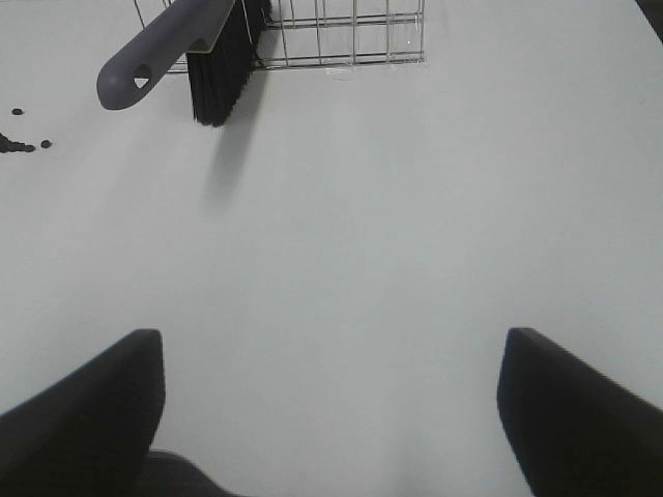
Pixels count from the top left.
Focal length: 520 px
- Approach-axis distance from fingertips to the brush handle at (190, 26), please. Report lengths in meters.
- Around 0.351 m
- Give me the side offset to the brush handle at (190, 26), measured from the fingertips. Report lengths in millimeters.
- Left: 106 mm
